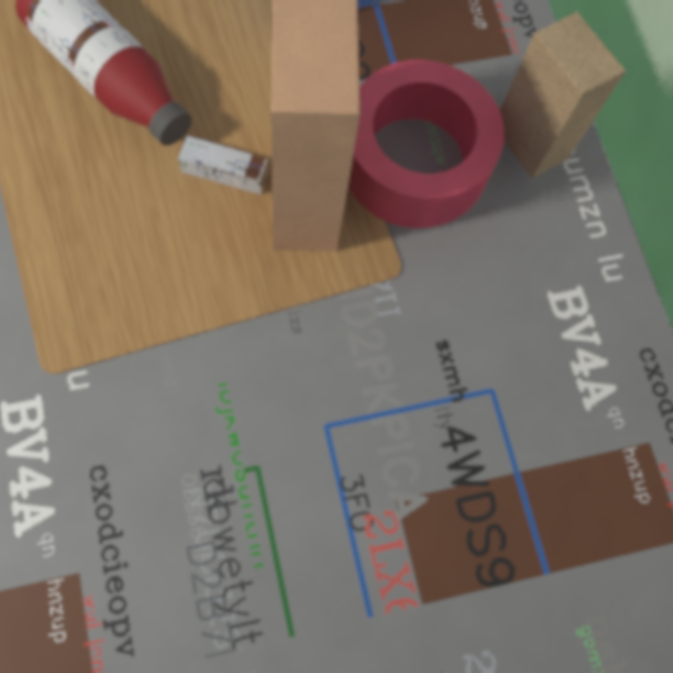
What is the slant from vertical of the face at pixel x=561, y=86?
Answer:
around 1 degree
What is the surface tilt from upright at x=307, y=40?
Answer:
around 90 degrees
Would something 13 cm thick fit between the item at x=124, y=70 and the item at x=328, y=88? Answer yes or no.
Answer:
no
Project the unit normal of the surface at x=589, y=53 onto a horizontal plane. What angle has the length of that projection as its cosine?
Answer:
around 90 degrees
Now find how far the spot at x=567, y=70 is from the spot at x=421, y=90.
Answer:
around 11 cm
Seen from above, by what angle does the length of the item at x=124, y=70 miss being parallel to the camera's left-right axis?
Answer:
around 46 degrees
